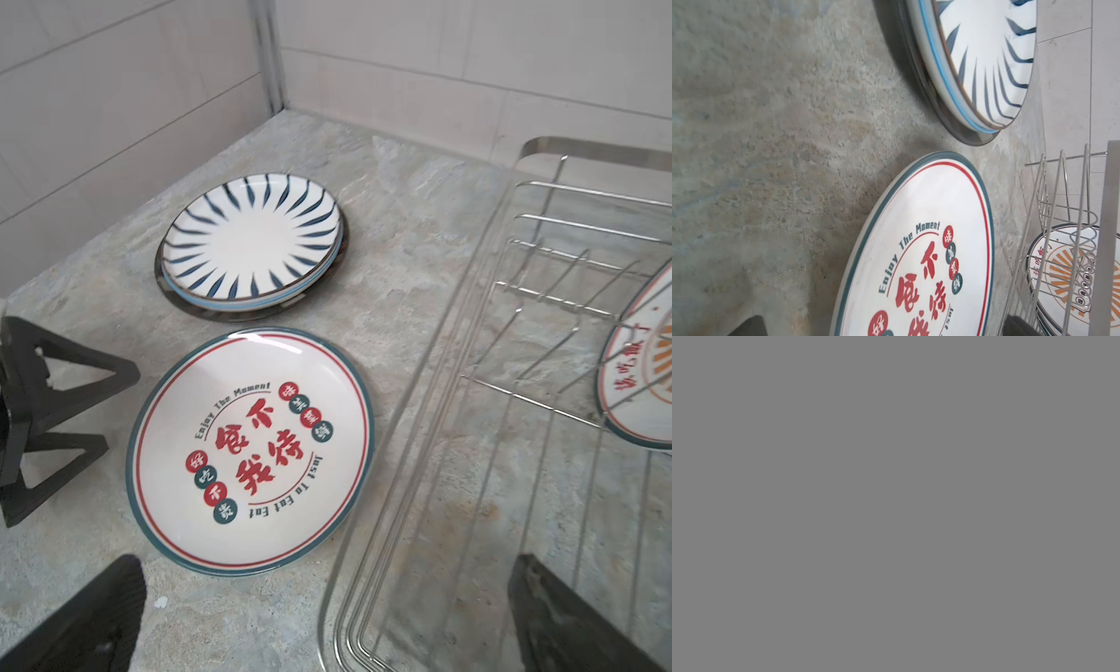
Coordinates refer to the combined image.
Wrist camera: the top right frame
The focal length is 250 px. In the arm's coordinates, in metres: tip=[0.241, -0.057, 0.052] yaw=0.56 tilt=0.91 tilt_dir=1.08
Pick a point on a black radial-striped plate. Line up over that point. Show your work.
Black radial-striped plate: at (976, 33)
Where the gripper would land: (808, 291)
Offset right in the picture ≈ 0.128 m
Offset up in the picture ≈ 0.151 m
Picture right, in the arm's axes = (cos(yaw), sin(yaw)) = (cos(0.56), sin(0.56)) = (0.847, 0.531)
Picture up, in the arm's axes = (-sin(yaw), cos(yaw)) = (-0.531, 0.847)
Move = offset right × picture right + offset up × picture up = 0.128 × (0.847, 0.531) + 0.151 × (-0.531, 0.847) = (0.028, 0.196) m
Target = tip + move = (0.241, -0.057) + (0.028, 0.196) = (0.269, 0.139) m
Length of the move = √(0.028² + 0.196²) = 0.198 m
Already lined up (within 0.02 m)? 0.198 ≥ 0.02, so no
